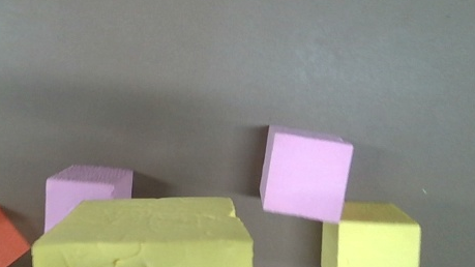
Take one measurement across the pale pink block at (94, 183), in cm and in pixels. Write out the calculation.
Physical span ≈ 8.2 cm
Opposite edges: (46, 204), (130, 169)
Span in the image = √((130 - 46)² + (204 - 169)²) = 91 px
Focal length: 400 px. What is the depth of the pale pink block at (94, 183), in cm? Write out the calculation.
Depth = focal length × physical span / span in the image = 400 × 8.2 / 91 = 36.0 cm
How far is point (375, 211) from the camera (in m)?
0.332
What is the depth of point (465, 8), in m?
0.329
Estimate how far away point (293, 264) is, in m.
0.372
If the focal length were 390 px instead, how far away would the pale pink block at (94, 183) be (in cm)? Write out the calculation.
Depth = focal length × physical span / span in the image = 390 × 8.2 / 91 = 35.1 cm
